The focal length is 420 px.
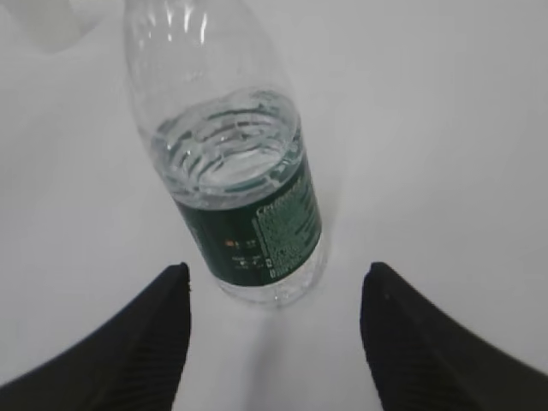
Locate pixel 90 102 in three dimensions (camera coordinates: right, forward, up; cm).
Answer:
(-16.9, 38.5, 8.0)

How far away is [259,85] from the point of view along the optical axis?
1.157 ft

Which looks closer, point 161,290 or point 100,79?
point 161,290

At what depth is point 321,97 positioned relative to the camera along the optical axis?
329 mm

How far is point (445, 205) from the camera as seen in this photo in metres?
0.235

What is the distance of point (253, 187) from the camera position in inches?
5.83

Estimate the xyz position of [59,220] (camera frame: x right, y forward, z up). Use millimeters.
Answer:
(-145, 285, -20)

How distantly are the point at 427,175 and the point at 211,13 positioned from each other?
0.325m

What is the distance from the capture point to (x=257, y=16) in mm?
444

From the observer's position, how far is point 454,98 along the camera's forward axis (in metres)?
0.297

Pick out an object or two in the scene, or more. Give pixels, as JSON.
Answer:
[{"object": "bottle", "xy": [235, 163]}]

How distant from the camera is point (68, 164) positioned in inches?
12.83

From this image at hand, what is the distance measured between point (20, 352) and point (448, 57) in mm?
347

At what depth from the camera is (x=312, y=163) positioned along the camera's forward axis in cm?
27.8

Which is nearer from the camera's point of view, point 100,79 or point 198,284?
point 198,284

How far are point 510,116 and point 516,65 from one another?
2.47 inches

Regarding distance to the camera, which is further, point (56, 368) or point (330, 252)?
point (330, 252)

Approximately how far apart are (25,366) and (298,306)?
140 millimetres
